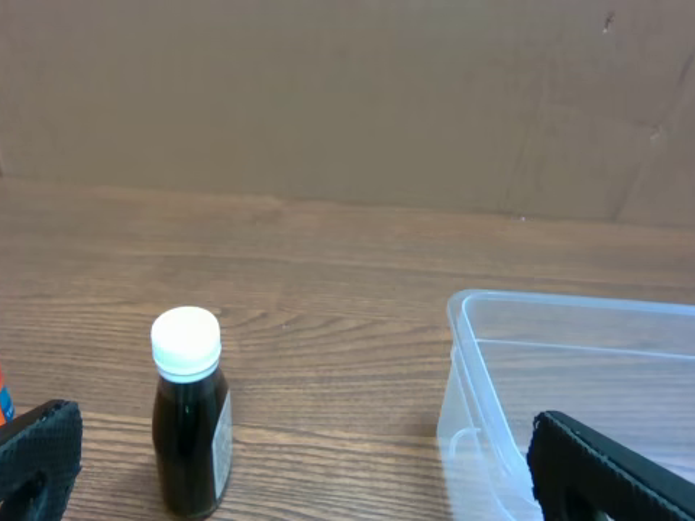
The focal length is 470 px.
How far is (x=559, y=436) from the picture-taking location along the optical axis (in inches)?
3.52

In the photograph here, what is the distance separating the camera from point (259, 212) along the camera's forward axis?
569 mm

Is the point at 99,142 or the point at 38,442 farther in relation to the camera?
the point at 99,142

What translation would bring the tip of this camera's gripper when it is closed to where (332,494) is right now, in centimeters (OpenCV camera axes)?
(0.1, 9.7, 16.7)

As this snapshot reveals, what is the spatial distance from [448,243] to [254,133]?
265 millimetres

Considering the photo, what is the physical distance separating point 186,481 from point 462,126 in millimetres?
487

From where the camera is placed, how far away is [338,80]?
53.6cm

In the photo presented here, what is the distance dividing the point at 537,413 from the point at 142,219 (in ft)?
1.442

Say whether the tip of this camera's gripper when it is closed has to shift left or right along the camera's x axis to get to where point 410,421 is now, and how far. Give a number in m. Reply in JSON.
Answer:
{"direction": "right", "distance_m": 0.050}

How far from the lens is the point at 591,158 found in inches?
23.39

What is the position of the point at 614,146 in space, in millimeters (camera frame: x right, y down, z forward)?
(316, -135, 588)

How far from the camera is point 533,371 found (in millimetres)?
301

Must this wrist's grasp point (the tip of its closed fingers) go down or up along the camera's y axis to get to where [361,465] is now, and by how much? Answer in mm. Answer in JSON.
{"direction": "down", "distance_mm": 88}

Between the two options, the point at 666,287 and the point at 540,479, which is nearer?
the point at 540,479

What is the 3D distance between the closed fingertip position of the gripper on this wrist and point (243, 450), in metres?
0.207

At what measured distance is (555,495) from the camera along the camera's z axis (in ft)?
0.297

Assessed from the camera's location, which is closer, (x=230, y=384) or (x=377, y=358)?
(x=230, y=384)

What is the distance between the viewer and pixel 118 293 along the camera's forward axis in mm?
397

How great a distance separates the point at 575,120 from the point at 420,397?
409 millimetres

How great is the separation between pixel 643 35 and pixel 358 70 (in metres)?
0.302

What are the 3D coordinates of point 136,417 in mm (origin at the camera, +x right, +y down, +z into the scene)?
(-134, 100, 287)

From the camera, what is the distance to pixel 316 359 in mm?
354

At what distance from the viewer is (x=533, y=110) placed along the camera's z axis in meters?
0.562

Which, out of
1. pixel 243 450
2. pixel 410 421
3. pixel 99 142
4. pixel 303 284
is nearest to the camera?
pixel 243 450

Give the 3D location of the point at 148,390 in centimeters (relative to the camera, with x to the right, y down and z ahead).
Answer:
(-13.6, 8.8, 30.8)

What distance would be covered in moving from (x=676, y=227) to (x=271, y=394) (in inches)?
23.46

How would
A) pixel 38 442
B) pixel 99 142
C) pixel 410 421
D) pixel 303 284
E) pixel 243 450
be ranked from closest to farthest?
pixel 38 442
pixel 243 450
pixel 410 421
pixel 303 284
pixel 99 142
